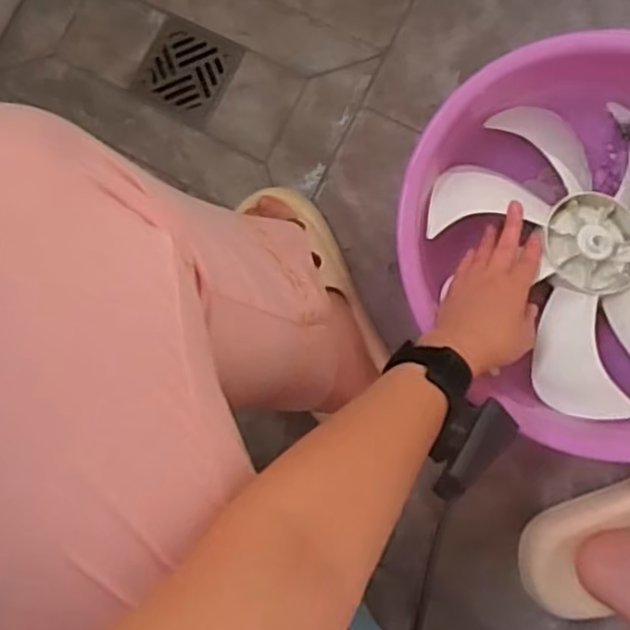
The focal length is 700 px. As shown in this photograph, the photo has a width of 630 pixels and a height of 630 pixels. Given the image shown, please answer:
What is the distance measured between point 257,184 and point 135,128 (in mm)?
142

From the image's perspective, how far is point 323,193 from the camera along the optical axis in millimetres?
708

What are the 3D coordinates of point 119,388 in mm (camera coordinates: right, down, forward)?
(-85, 29, 317)

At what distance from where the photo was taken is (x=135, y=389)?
0.321 meters

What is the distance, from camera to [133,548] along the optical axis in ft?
1.079

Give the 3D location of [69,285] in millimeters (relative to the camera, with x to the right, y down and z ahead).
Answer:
(-103, -14, 299)

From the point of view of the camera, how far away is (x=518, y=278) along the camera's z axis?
576 millimetres

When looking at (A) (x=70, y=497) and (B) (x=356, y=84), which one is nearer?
(A) (x=70, y=497)

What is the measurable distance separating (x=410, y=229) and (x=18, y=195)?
1.195 ft

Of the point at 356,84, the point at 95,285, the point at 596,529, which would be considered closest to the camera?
the point at 95,285

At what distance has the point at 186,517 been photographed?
34.1 centimetres

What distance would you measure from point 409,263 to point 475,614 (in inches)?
14.02

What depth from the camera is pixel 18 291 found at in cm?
29.0

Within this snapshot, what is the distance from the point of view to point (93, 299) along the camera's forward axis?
30.5 centimetres

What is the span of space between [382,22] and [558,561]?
1.734 feet

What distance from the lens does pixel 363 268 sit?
710mm

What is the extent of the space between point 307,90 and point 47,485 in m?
0.504

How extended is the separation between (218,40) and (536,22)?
33.5 cm

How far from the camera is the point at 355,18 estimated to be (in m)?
0.683

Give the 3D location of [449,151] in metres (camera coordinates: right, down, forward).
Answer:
(0.125, -0.152, 0.627)

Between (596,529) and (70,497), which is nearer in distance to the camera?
(70,497)

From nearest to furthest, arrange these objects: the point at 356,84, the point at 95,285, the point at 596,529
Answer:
1. the point at 95,285
2. the point at 596,529
3. the point at 356,84

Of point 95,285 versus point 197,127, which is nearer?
point 95,285
